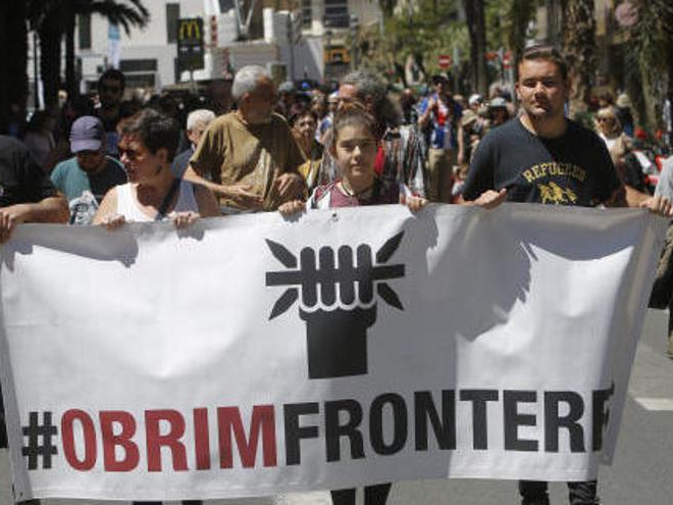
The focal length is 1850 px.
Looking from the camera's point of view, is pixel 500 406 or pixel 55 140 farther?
pixel 55 140

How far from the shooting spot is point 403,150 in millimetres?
8111

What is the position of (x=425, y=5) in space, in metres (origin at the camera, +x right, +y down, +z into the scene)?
(3.46, -9.57, 71.89)

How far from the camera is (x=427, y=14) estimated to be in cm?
7746

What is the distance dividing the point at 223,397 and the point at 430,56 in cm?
7391

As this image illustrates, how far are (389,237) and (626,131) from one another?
18.8m

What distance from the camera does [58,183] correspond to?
10157 mm

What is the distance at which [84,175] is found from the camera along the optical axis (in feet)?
33.3

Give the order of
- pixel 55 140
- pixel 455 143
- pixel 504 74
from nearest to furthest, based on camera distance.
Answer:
pixel 55 140, pixel 455 143, pixel 504 74

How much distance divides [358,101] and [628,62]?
63.0 feet

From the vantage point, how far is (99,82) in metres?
15.1

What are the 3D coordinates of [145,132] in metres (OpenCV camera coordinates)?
(-0.69, -0.44, 6.71)

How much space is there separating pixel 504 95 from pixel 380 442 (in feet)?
87.6

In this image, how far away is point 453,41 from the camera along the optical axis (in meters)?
78.2

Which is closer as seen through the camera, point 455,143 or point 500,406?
point 500,406

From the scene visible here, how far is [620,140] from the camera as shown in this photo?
16341 mm

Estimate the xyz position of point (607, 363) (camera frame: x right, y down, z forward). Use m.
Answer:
(0.97, 0.40, 6.61)

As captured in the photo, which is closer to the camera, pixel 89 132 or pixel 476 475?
pixel 476 475

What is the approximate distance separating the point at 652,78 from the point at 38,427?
718 inches

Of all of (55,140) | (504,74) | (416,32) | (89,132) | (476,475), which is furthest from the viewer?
(416,32)

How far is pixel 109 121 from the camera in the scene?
14.7 metres

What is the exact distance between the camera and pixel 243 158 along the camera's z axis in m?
9.83

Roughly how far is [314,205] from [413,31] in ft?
238
